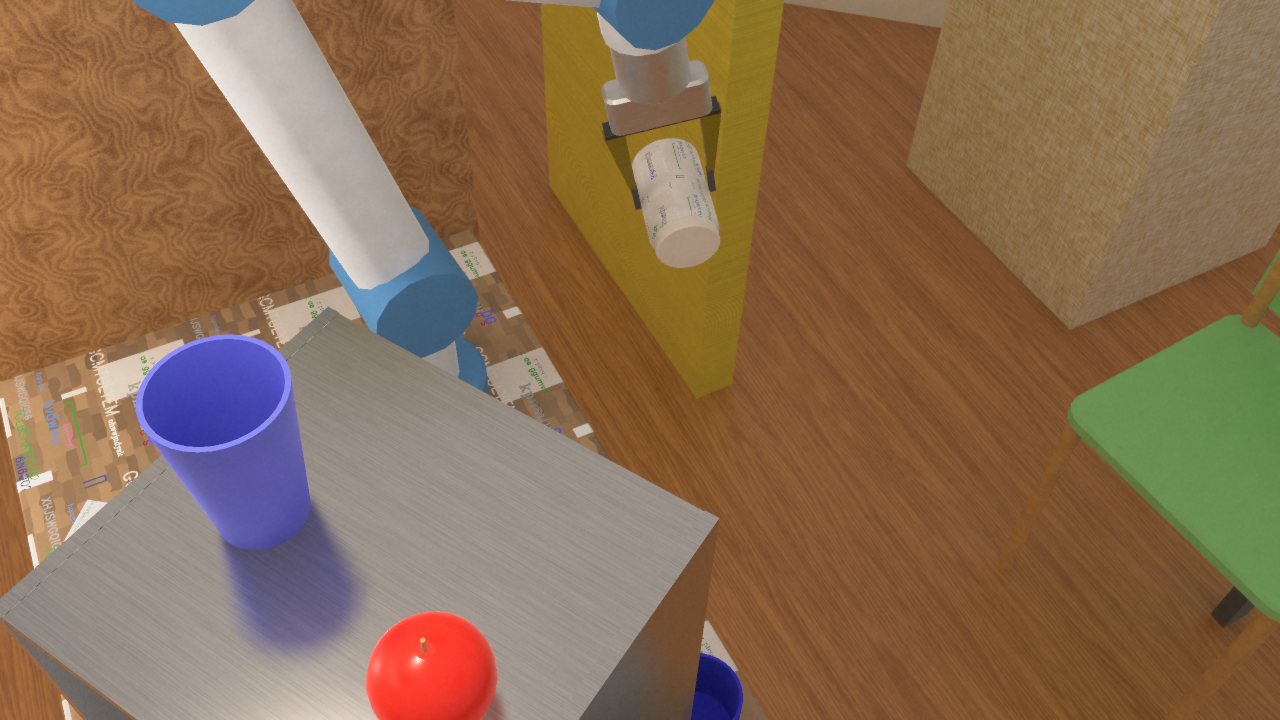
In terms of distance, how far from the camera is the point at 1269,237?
2671mm

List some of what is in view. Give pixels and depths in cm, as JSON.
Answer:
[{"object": "cup", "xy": [223, 409], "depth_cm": 61.3}]

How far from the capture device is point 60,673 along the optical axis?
2.151 ft

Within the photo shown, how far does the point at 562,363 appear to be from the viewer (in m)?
2.420

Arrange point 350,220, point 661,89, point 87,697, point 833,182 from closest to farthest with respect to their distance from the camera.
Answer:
1. point 87,697
2. point 350,220
3. point 661,89
4. point 833,182

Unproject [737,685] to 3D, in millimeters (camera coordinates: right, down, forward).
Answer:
(82, 275, 972)

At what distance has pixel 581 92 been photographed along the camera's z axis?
2.353 m

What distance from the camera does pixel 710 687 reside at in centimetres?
102.8

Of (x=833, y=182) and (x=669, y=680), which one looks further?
(x=833, y=182)

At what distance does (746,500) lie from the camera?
7.252 ft

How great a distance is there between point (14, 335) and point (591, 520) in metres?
0.870

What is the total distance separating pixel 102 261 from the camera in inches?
47.67

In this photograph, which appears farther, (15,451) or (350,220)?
(15,451)

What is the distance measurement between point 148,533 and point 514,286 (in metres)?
1.946

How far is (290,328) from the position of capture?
4.319 feet

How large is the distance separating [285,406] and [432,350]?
1.870ft

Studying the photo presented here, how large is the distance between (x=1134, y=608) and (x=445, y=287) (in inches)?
61.42

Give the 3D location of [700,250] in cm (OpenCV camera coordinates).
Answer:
(6.5, -11.8, 124.0)
